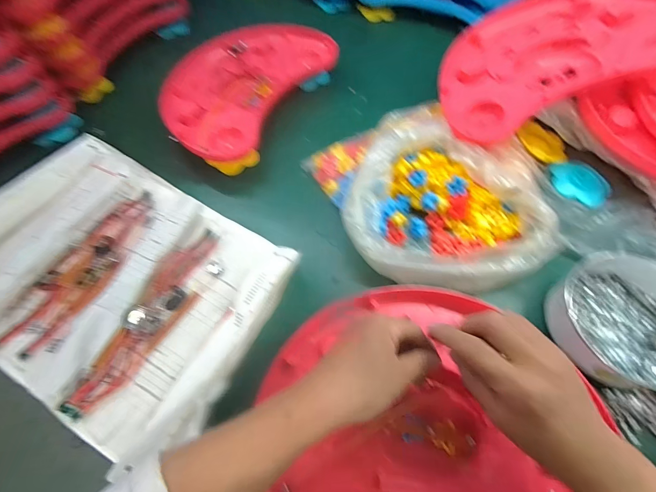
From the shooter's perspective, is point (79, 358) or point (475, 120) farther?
point (475, 120)

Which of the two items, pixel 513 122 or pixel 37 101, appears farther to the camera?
pixel 37 101

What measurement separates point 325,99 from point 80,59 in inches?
16.80

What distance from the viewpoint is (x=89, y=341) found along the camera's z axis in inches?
14.39

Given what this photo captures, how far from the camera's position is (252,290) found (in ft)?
1.28

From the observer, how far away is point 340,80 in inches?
24.34

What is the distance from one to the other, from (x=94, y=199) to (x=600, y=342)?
0.68 metres

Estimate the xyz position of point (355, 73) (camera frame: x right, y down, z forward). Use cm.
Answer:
(5.4, -33.2, 62.6)

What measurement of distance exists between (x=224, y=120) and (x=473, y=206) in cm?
40.5

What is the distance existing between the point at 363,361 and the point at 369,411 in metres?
0.04

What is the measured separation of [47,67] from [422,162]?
0.60 m

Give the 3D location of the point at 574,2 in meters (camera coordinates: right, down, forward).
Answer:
(0.364, -0.360, 0.480)

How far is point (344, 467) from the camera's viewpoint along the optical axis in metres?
0.30

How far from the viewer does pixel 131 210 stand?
479 millimetres

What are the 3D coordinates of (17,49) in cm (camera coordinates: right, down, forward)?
(-44.8, -28.4, 46.9)

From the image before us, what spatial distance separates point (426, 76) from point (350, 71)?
143 millimetres

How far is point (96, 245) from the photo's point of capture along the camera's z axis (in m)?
0.45

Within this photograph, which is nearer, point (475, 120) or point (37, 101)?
point (475, 120)

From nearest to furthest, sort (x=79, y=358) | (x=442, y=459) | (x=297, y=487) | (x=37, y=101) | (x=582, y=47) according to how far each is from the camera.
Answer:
(x=297, y=487), (x=442, y=459), (x=79, y=358), (x=582, y=47), (x=37, y=101)

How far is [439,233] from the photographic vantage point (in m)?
0.45

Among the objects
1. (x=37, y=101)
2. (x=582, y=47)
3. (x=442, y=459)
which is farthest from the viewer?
(x=37, y=101)

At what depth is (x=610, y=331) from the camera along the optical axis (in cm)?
38.6

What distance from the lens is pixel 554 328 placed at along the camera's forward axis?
1.268 ft
